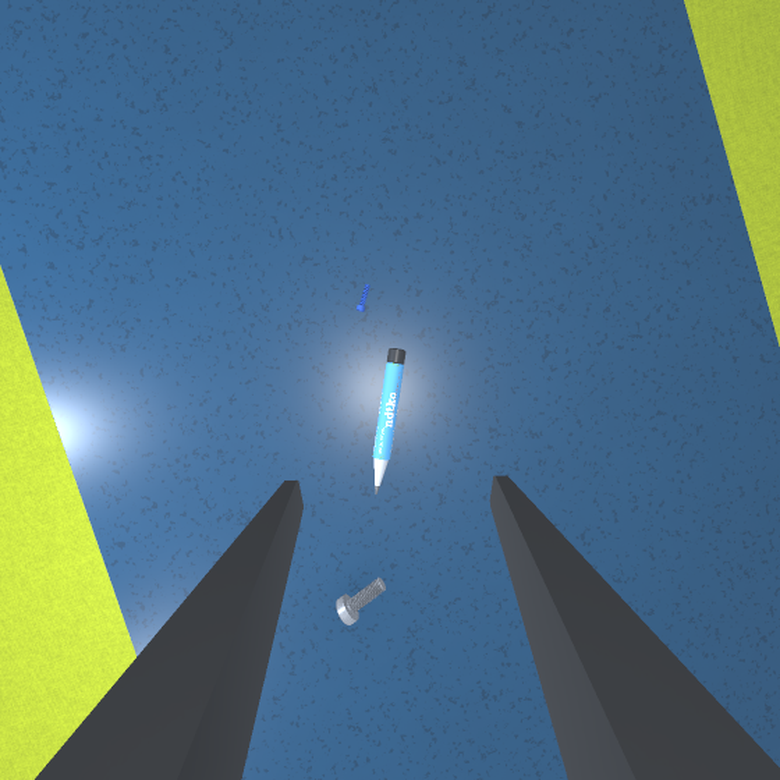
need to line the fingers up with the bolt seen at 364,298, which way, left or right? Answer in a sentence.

In this image, the bolt seen at 364,298 sits on the gripper's left.

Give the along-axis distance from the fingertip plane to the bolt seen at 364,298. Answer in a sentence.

The approach depth from the fingertips to the bolt seen at 364,298 is about 17.4 cm.

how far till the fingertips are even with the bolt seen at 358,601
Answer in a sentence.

The approach depth from the fingertips to the bolt seen at 358,601 is about 6.6 cm.

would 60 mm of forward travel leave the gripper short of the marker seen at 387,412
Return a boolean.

True

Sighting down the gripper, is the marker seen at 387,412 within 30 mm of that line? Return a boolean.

False

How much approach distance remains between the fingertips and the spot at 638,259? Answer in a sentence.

Measured along the approach axis, the fingertips are short of the spot at 638,259 by 19.7 cm.

